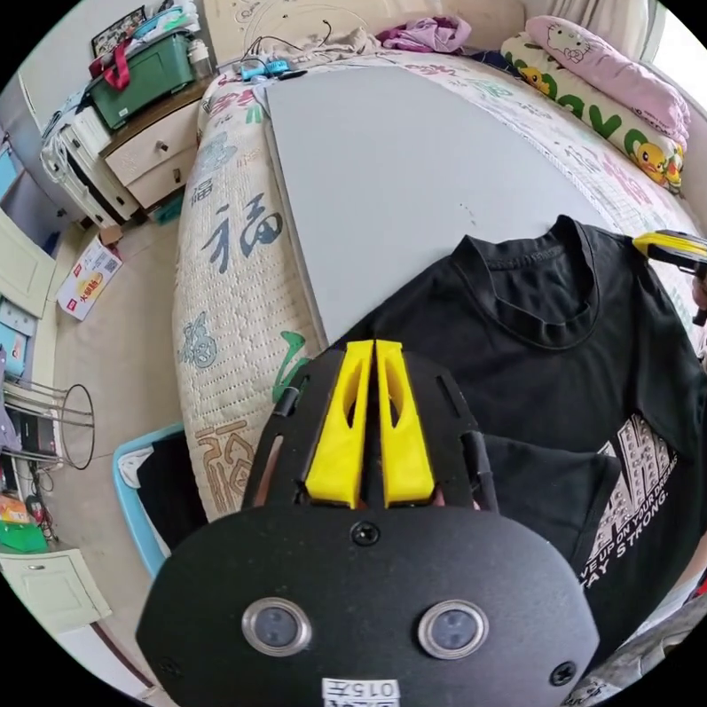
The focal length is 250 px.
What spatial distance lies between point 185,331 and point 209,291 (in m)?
0.055

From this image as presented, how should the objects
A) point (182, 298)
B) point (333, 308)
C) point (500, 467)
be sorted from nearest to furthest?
point (500, 467), point (333, 308), point (182, 298)

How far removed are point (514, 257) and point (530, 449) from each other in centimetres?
17.9

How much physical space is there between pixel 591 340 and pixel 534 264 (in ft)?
0.318

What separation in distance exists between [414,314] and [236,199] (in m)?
0.311

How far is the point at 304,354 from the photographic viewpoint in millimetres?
218

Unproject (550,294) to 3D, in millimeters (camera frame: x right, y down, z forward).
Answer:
(191, -55, 190)

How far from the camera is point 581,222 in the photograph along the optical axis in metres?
0.231

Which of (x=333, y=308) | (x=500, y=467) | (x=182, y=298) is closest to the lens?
(x=500, y=467)

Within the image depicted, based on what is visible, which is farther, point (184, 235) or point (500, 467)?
point (184, 235)

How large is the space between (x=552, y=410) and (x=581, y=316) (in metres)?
0.102

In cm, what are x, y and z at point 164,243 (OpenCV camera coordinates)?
(-96.7, -53.0, 97.5)

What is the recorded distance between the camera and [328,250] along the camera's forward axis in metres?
0.230

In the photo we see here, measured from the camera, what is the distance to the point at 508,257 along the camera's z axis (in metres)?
0.204

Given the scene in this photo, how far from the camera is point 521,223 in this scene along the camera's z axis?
231 mm

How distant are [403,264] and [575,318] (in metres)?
0.180

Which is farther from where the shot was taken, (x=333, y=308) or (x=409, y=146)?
(x=409, y=146)

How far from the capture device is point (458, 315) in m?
0.190

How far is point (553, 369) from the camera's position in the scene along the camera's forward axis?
0.175 meters

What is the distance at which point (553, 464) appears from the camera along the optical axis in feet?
0.496

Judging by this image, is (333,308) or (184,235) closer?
(333,308)

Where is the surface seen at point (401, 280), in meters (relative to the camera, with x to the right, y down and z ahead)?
(0.043, -0.065, 0.215)

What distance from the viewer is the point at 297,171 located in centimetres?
27.7
